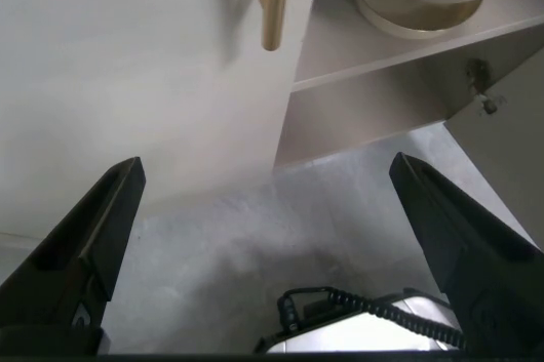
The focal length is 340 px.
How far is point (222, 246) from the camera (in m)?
0.72
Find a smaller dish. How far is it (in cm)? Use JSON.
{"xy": [411, 18], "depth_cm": 36.8}
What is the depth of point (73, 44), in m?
0.19
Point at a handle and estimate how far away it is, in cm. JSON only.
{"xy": [273, 23], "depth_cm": 18.5}
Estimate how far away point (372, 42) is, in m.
0.38
